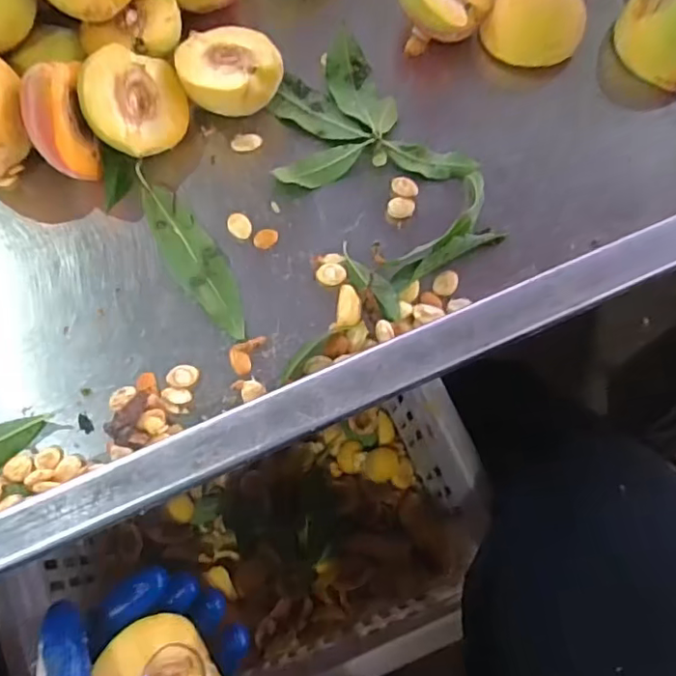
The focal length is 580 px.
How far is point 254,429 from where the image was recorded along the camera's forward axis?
252 mm

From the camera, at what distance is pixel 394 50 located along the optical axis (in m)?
0.39

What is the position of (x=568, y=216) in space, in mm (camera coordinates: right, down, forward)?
(134, -70, 352)

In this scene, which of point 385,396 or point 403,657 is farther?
point 403,657

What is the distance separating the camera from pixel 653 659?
0.868 feet

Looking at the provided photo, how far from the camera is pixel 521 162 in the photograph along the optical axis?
1.162 ft

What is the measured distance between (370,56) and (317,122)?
0.223ft

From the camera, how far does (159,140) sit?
32.7 cm

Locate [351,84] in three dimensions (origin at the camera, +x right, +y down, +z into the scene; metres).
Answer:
(0.007, -0.156, 0.366)

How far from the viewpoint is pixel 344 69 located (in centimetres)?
36.9

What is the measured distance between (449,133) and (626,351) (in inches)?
19.59

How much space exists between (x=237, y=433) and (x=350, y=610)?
12.44 inches

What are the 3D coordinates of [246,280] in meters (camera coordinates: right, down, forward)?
(-0.051, -0.032, 0.322)

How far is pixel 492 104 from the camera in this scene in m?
0.37

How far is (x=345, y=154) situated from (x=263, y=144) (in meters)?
0.05

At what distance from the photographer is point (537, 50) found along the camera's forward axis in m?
0.36

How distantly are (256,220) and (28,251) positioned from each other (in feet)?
0.43

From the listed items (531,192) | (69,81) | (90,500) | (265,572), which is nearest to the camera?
(90,500)

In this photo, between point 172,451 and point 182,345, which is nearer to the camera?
point 172,451

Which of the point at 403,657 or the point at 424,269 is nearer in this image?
the point at 424,269

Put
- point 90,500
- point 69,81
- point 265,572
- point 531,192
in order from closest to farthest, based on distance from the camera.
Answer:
point 90,500, point 69,81, point 531,192, point 265,572

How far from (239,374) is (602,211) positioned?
0.23 m

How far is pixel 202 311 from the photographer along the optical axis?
1.034ft
